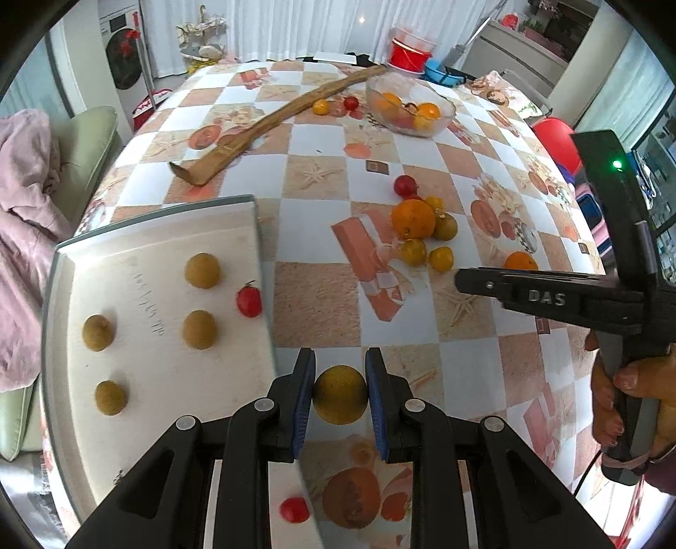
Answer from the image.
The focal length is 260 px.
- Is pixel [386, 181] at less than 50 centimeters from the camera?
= Yes.
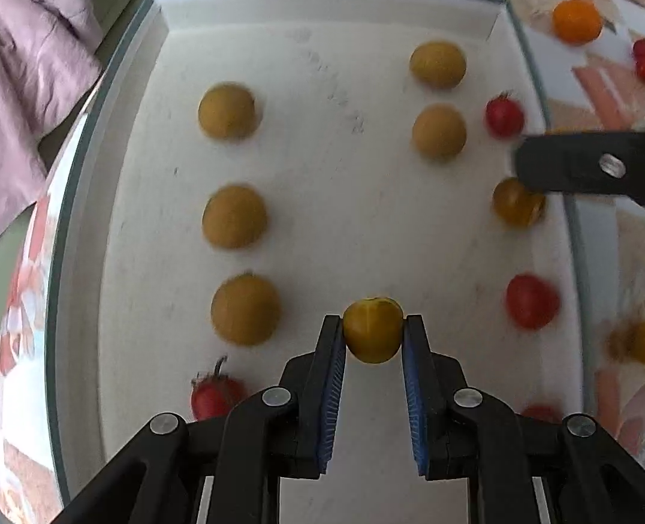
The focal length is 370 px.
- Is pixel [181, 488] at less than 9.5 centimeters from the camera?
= Yes.
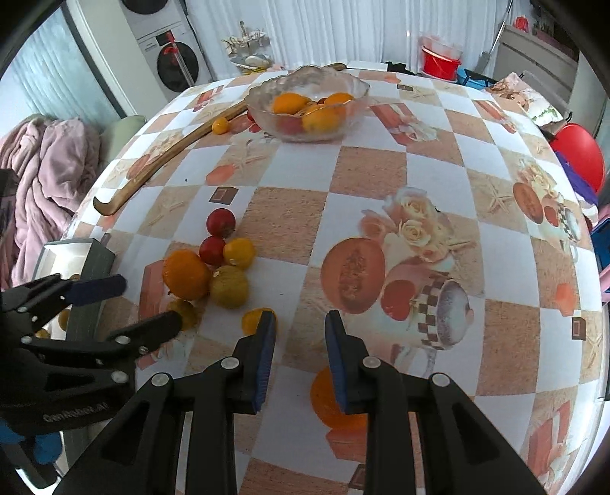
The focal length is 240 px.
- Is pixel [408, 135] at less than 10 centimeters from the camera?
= No.
